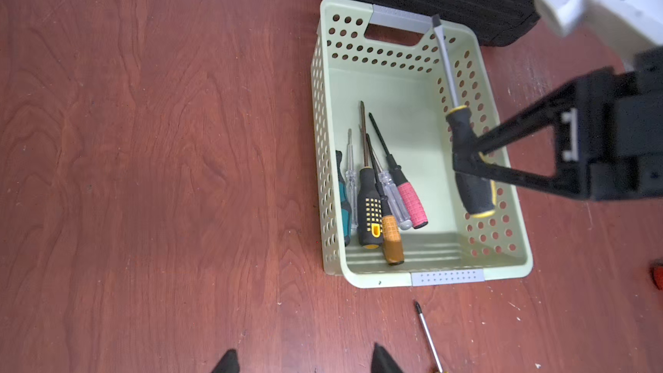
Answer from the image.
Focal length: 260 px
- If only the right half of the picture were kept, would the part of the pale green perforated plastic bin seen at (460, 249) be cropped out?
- No.
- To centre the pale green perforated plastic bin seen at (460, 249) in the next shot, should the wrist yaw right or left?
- Right.
